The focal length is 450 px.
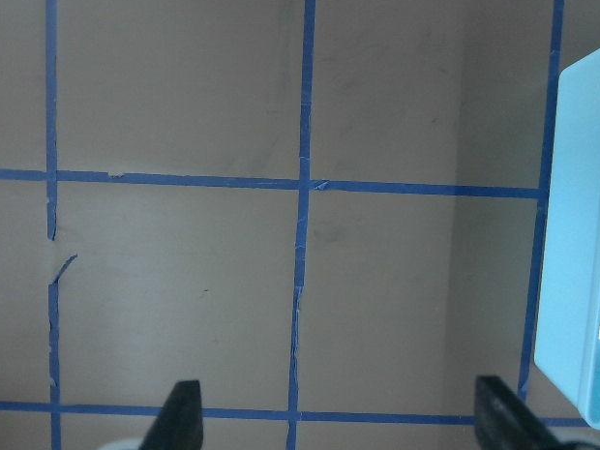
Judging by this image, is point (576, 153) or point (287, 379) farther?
point (287, 379)

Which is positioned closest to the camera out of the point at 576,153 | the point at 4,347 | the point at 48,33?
the point at 576,153

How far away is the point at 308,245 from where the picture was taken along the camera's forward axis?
1.472 feet

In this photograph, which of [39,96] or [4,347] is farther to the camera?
[4,347]

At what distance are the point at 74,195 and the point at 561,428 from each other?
557 millimetres

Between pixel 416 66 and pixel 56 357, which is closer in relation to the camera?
pixel 416 66

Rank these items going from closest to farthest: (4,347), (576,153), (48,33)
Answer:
(576,153) → (48,33) → (4,347)

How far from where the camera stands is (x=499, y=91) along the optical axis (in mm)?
432

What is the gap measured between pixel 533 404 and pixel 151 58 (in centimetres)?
52.0

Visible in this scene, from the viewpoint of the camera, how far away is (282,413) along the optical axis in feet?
1.54

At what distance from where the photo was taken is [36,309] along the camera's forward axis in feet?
1.49

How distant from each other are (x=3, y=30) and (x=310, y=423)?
0.49 m

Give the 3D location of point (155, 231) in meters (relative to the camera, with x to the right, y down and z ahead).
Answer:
(-0.143, 0.007, 0.446)

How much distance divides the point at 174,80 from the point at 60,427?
37.6 cm

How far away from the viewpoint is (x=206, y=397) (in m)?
0.47

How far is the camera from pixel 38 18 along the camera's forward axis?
0.42m

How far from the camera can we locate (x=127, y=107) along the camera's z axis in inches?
17.00

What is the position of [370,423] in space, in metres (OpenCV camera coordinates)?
(0.074, 0.208, 0.471)

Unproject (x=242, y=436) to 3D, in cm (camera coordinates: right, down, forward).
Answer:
(-6.0, 22.3, 47.2)

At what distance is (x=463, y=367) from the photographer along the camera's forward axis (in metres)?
0.47

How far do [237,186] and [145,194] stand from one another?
90 mm

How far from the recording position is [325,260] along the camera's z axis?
17.74 inches

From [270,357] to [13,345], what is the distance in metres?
0.26
